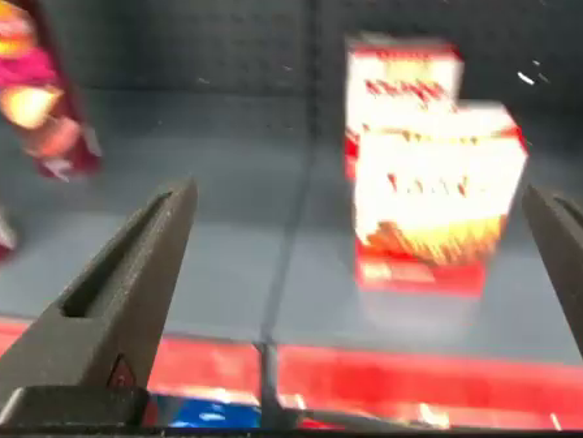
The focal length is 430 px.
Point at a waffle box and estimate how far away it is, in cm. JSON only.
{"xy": [440, 168], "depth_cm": 27.9}
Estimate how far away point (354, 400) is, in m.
0.297
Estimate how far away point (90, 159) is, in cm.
46.1
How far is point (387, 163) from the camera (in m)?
0.273
